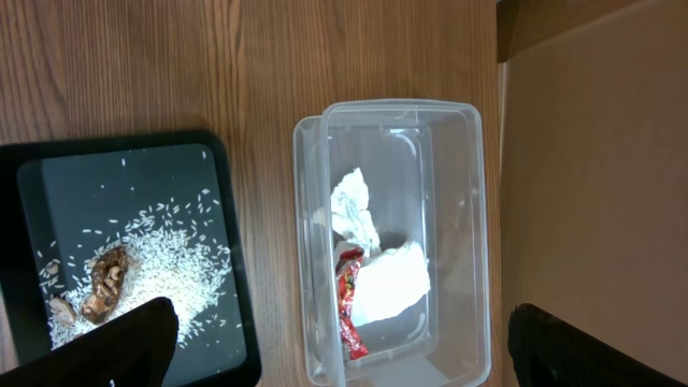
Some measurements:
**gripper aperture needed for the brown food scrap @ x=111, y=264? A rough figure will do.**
Roughly 0.03 metres

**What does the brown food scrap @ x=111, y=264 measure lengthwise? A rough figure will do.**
Roughly 0.07 metres

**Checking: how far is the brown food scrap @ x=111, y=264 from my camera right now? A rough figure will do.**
Roughly 0.32 metres

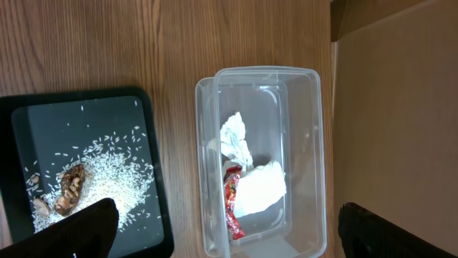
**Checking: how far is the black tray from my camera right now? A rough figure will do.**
Roughly 0.31 metres

